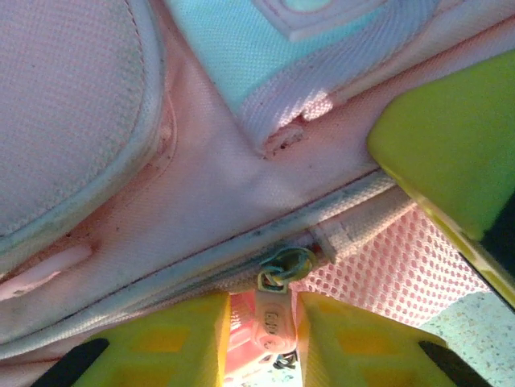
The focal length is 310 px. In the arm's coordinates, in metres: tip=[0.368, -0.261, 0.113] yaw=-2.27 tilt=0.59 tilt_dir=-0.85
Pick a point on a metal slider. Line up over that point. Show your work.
Metal slider: at (288, 264)
Going straight down, the gripper lands at: (261, 308)
Gap right in the image ≈ 0.006 m
Gap up in the image ≈ 0.014 m
Image right, in the arm's axes = (cos(yaw), sin(yaw)) = (cos(-2.27), sin(-2.27)) = (-0.644, -0.765)
Image up, in the arm's axes = (-sin(yaw), cos(yaw)) = (0.765, -0.644)
Move = gap right × image right + gap up × image up = 0.006 × (-0.644, -0.765) + 0.014 × (0.765, -0.644) = (0.007, -0.014) m
New position = tip + move = (0.368, -0.261) + (0.007, -0.014) = (0.375, -0.275) m
Distance to move = √(0.007² + (-0.014)²) = 0.016 m
Lined up already (within 0.02 m)? 0.016 < 0.02, so yes
